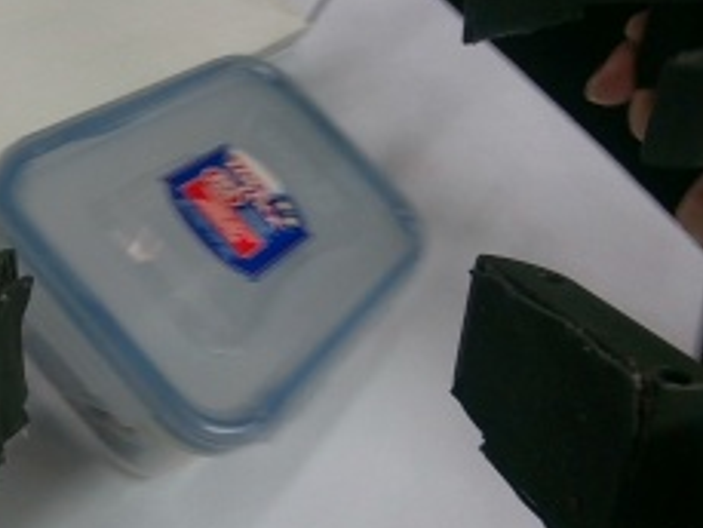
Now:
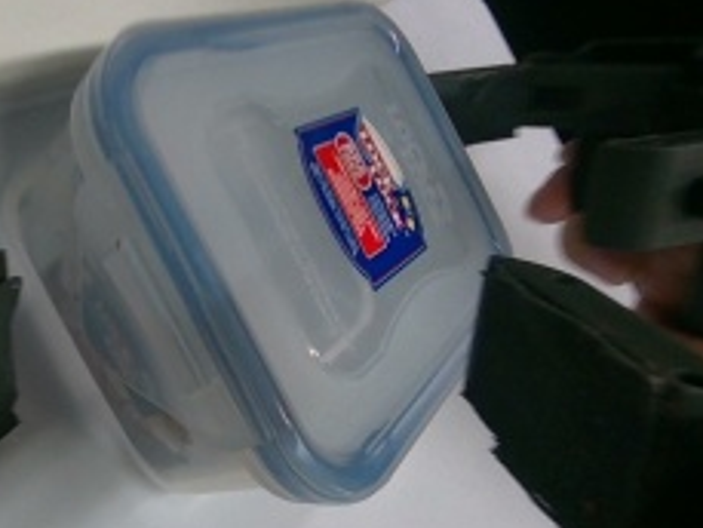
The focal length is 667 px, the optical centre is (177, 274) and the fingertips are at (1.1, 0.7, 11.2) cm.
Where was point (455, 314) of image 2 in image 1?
[357, 285]
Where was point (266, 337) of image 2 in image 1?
[150, 343]
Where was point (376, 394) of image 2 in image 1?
[265, 360]
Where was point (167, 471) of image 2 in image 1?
[135, 459]
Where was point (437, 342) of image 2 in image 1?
[335, 311]
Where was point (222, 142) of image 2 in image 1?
[98, 206]
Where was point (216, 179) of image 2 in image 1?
[93, 234]
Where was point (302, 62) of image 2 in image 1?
[169, 123]
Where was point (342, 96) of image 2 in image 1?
[212, 138]
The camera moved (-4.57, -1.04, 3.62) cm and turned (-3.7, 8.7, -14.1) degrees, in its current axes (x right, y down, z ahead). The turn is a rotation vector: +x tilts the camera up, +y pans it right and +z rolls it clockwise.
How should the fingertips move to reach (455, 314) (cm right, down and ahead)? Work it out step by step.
In image 1: (357, 285)
Lens distortion: small
With the camera's turn undone = (357, 285) rotated by (3.7, -8.7, 14.1) degrees = (250, 273)
Parallax in x = 250 - 455 = -205 px
Pixels from centre = 250 - 177 = 73 px
Depth = (focal length * move right - pixels from centre * move ahead) / parallax = (667 * (-4.57) - 73 * 3.62) / (-205) = (-3048.19 - 264.26) / (-205) = -3312.45 / (-205) = 16.2 cm
Right of the camera = (x - centre x) * depth / focal length = (455 - 177) * 16.2 / 667 = 6.8 cm
Down from the camera = (y - centre y) * depth / focal length = (314 - 274) * 16.2 / 667 = 1.0 cm
From the fingertips = (right, down, depth) - fingertips = (6.8, 1.0, 16.2) - (1.1, 0.7, 11.2) = (5.7, 0.3, 5.0) cm
Between the fingers? no
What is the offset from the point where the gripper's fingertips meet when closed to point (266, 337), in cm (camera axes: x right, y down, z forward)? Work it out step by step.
In image 1: (150, 343)
Lens distortion: small
With the camera's turn undone = (150, 343) rotated by (3.7, -8.7, 14.1) degrees = (37, 280)
Parallax in x = 37 - 266 = -229 px
Pixels from centre = 37 - 177 = -140 px
Depth = (focal length * move right - pixels from centre * move ahead) / parallax = (667 * (-4.57) - (-140) * 3.62) / (-229) = (-3048.19 - (-506.8)) / (-229) = -2541.39 / (-229) = 11.1 cm
Right of the camera = (x - centre x) * depth / focal length = (266 - 177) * 11.1 / 667 = 1.5 cm
Down from the camera = (y - centre y) * depth / focal length = (337 - 274) * 11.1 / 667 = 1.0 cm
From the fingertips = (right, down, depth) - fingertips = (1.5, 1.0, 11.1) - (1.1, 0.7, 11.2) = (0.4, 0.3, -0.1) cm
Between the fingers? yes
